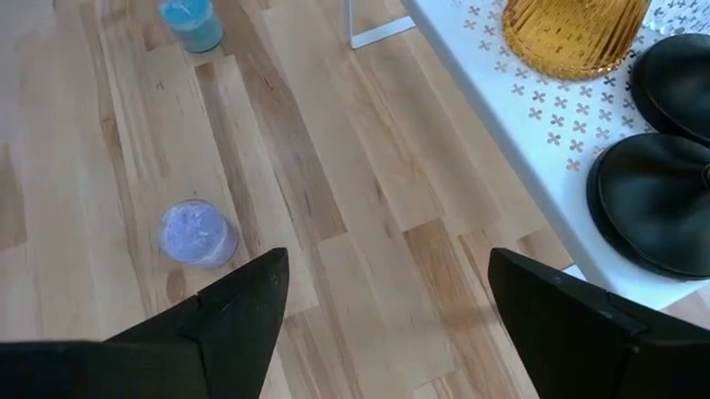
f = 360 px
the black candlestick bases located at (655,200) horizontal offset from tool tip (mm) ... right: 117
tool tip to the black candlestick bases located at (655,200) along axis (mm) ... 50
